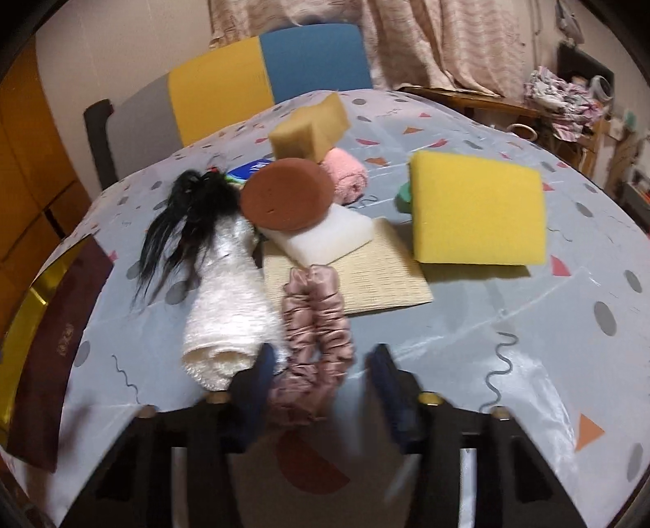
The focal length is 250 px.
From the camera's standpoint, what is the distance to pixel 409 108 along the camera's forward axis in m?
0.436

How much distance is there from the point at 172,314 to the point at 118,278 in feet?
0.435

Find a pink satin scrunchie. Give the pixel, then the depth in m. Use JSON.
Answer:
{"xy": [315, 346], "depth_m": 0.120}

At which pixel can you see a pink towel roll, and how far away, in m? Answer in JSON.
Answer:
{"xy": [348, 177], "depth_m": 0.217}

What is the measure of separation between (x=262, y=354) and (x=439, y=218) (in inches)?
4.57

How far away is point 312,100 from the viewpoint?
0.514m

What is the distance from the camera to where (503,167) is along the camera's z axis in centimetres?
13.1

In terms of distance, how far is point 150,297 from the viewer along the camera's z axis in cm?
18.9

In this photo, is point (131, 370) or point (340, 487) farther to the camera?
point (131, 370)

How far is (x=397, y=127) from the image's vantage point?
0.371 meters

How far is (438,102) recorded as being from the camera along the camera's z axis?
688mm

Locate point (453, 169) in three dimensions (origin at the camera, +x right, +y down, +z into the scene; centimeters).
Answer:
(7.7, -5.8, 13.1)

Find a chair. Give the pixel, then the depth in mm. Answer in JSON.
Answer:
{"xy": [251, 87], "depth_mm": 725}

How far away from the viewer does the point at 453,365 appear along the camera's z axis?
11.1 centimetres

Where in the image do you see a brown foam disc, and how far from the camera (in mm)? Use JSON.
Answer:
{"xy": [286, 194], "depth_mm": 149}

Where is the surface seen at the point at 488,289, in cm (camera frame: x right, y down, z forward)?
(10.8, 1.5, 14.1)

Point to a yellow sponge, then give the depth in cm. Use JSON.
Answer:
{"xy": [479, 208], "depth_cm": 12.9}

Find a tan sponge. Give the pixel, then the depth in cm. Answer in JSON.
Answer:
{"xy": [309, 126], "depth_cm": 20.9}

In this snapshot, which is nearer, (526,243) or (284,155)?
(526,243)

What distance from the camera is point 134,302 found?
0.187m

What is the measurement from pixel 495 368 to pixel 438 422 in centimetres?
7.1

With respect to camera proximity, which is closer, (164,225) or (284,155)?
(164,225)
